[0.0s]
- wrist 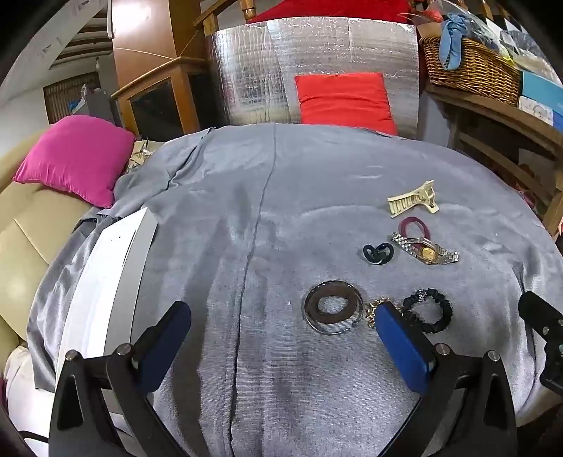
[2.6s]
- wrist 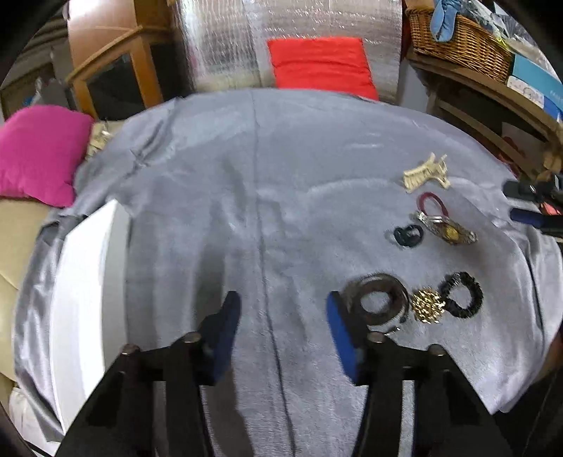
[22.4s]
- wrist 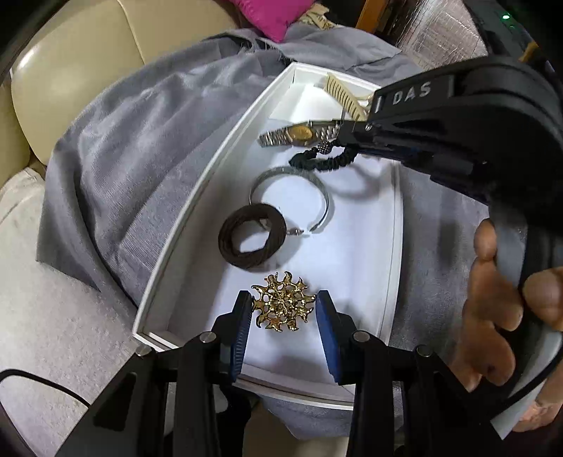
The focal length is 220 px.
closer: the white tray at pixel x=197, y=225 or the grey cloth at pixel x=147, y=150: The white tray.
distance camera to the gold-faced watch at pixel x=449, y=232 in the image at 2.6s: 20.9 cm.
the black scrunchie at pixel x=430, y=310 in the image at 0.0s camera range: 18.0 cm.
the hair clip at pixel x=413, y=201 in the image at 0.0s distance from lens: 29.9 cm.
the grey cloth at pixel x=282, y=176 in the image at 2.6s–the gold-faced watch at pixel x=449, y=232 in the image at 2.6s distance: 24.8 cm.
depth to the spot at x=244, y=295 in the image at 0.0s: 23.3 cm.
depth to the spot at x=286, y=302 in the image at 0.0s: 22.2 cm.
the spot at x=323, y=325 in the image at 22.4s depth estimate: 9.6 cm.
